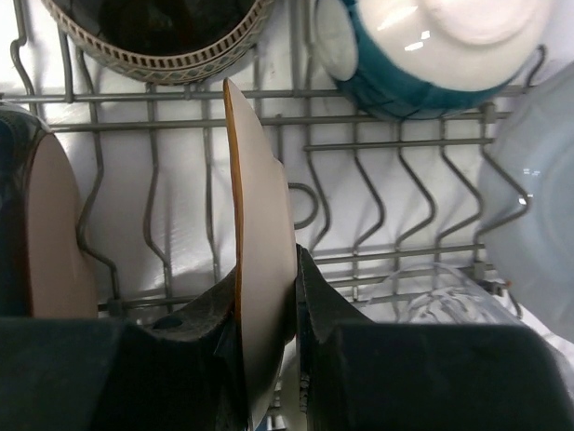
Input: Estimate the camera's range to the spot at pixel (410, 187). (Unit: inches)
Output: 9.2 in
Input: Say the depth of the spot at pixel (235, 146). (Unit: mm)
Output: 101 mm
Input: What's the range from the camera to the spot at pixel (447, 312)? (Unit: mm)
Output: 191 mm
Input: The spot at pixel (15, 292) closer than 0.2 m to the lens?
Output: yes
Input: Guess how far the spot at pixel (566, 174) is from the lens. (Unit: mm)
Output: 197 mm
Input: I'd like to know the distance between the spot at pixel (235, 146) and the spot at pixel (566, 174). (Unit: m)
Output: 0.193 m
